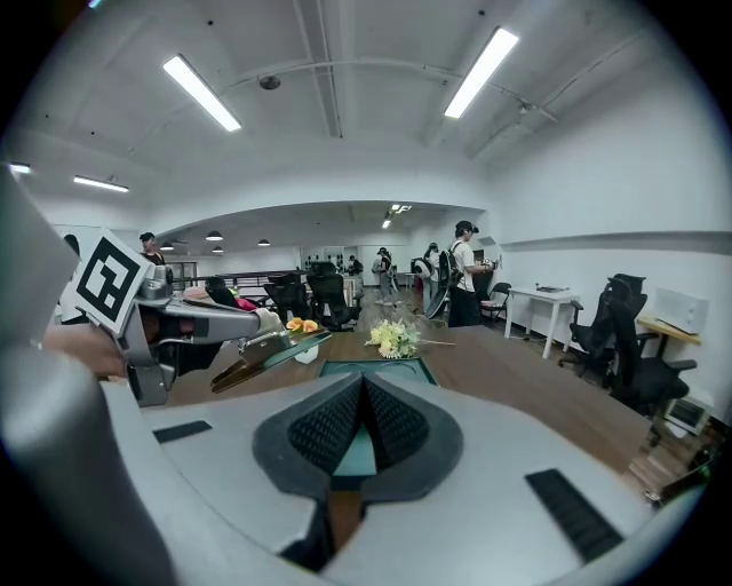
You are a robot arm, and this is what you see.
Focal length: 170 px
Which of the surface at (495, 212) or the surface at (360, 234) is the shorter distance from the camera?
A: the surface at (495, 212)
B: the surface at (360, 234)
A: the surface at (495, 212)
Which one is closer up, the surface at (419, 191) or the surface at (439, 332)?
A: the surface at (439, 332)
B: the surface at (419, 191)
A: the surface at (439, 332)
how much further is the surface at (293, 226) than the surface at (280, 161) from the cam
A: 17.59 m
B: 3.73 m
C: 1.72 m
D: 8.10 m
C: 1.72 m
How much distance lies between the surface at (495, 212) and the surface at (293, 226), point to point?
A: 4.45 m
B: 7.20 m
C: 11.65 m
A: 4.45 m
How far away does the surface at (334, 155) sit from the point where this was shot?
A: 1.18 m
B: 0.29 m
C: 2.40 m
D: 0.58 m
C: 2.40 m
